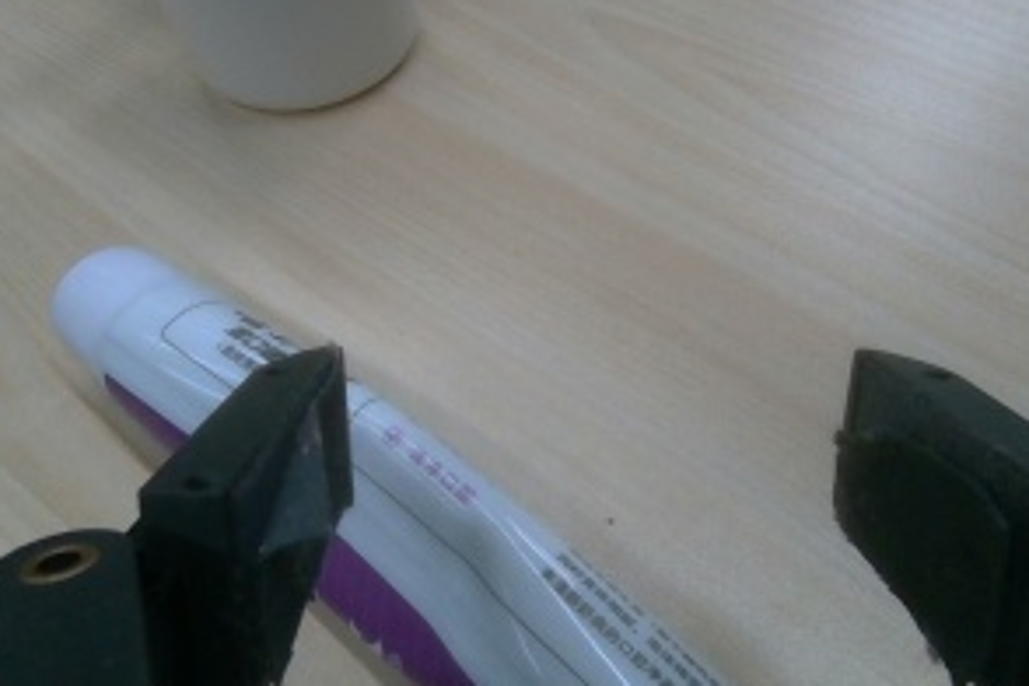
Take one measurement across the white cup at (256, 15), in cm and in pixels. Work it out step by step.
True size ≈ 6.7 cm
Edge pixels: (169, 15), (414, 15)
Size in pixels = 414 - 169 = 245 px
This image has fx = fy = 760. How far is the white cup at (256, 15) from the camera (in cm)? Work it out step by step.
Distance from the camera = focal length * true size / size in pixels = 760 * 6.7 / 245 = 20.8 cm
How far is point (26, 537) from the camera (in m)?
0.15
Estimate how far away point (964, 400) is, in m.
0.08
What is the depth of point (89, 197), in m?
0.21
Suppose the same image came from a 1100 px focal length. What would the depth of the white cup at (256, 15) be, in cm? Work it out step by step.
Distance from the camera = focal length * true size / size in pixels = 1100 * 6.7 / 245 = 30.1 cm
